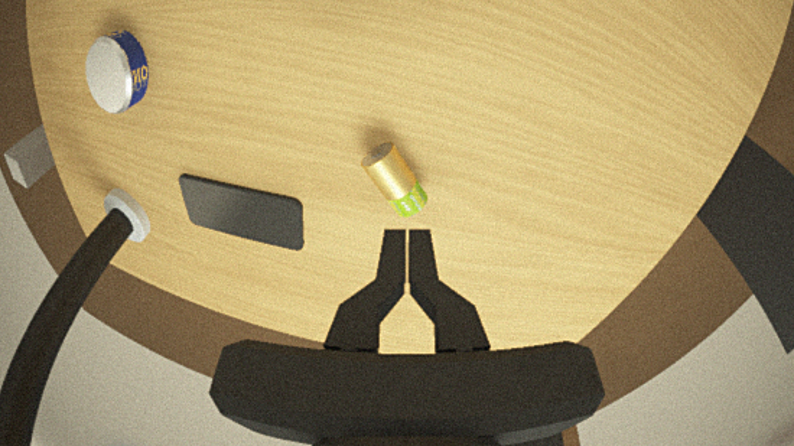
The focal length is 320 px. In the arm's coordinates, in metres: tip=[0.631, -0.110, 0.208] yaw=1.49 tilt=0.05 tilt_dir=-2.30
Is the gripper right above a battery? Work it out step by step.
Battery: at (394, 179)
Going straight down, the gripper lands at: (414, 119)
Gap right in the image ≈ -0.015 m
Gap up in the image ≈ -0.040 m
Image right, in the arm's axes = (cos(yaw), sin(yaw)) = (cos(1.49), sin(1.49)) = (0.081, 0.997)
Image up, in the arm's axes = (-sin(yaw), cos(yaw)) = (-0.997, 0.081)
Move = gap right × image right + gap up × image up = -0.015 × (0.081, 0.997) + (-0.040) × (-0.997, 0.081) = (0.039, -0.018) m
Goal = tip + move = (0.631, -0.110) + (0.039, -0.018) = (0.670, -0.128) m
Distance to move = √(0.039² + (-0.018)²) = 0.043 m
Lined up (within 0.02 m)? 0.043 ≥ 0.02, so no
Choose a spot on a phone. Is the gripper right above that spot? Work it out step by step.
Phone: at (244, 211)
Going straight down, the gripper lands at: (414, 119)
Gap right in the image ≈ -0.186 m
Gap up in the image ≈ -0.104 m
Image right, in the arm's axes = (cos(yaw), sin(yaw)) = (cos(1.49), sin(1.49)) = (0.081, 0.997)
Image up, in the arm's axes = (-sin(yaw), cos(yaw)) = (-0.997, 0.081)
Move = gap right × image right + gap up × image up = -0.186 × (0.081, 0.997) + (-0.104) × (-0.997, 0.081) = (0.089, -0.194) m
Goal = tip + move = (0.631, -0.110) + (0.089, -0.194) = (0.720, -0.304) m
Distance to move = √(0.089² + (-0.194)²) = 0.213 m
Lined up (within 0.02 m)? 0.213 ≥ 0.02, so no
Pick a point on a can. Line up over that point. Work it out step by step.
Can: at (117, 71)
Going straight down, the gripper lands at: (414, 119)
Gap right in the image ≈ -0.283 m
Gap up in the image ≈ 0.076 m
Image right, in the arm's axes = (cos(yaw), sin(yaw)) = (cos(1.49), sin(1.49)) = (0.081, 0.997)
Image up, in the arm's axes = (-sin(yaw), cos(yaw)) = (-0.997, 0.081)
Move = gap right × image right + gap up × image up = -0.283 × (0.081, 0.997) + 0.076 × (-0.997, 0.081) = (-0.099, -0.276) m
Goal = tip + move = (0.631, -0.110) + (-0.099, -0.276) = (0.532, -0.386) m
Distance to move = √((-0.099)² + (-0.276)²) = 0.293 m
Lined up already (within 0.02 m)? 0.293 ≥ 0.02, so no
